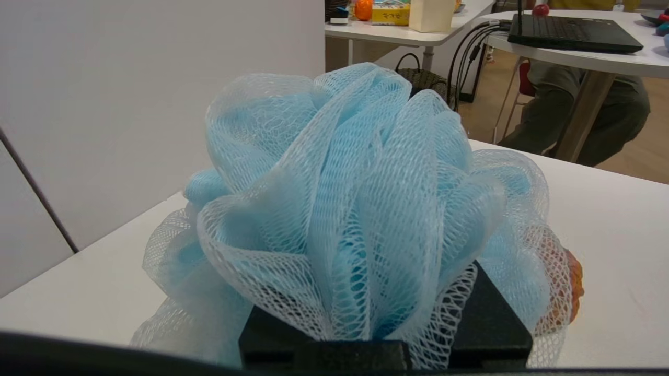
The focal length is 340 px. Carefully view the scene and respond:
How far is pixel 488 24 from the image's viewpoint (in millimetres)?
1121

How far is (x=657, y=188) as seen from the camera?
382 millimetres

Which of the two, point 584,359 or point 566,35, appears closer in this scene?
point 584,359

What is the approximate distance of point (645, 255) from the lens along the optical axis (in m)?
0.300

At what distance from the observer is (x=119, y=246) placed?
0.316 meters

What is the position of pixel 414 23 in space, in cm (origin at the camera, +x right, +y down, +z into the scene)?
(33.0, -64.5, 133.2)

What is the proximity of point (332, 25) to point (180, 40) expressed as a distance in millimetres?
1193

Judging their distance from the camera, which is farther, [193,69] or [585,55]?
[585,55]

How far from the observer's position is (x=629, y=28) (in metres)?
1.125

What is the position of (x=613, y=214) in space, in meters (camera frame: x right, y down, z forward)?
(0.292, 0.030, 0.345)

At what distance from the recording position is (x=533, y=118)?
1804 mm

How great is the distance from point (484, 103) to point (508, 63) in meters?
0.859

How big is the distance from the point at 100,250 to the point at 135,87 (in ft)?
0.508

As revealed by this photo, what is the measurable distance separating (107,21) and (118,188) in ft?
0.484

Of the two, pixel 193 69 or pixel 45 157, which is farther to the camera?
pixel 193 69

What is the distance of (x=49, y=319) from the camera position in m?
0.255

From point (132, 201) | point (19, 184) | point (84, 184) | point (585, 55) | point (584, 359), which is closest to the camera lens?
point (584, 359)

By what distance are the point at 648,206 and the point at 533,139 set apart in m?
1.647

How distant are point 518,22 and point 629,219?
3.004ft

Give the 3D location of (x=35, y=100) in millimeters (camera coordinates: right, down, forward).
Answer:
(-220, -63, 249)

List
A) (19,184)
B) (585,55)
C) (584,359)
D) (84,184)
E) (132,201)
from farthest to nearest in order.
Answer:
(585,55)
(132,201)
(84,184)
(19,184)
(584,359)

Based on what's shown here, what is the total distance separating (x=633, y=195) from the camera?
37.2cm

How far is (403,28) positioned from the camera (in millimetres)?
1358
